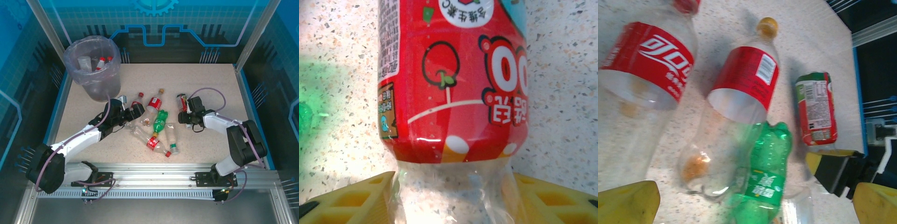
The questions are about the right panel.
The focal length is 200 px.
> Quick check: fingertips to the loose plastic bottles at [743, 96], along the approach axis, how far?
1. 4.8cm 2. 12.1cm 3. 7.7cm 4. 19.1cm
2. 12.1cm
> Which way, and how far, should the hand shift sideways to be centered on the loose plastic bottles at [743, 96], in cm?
left 1.3cm
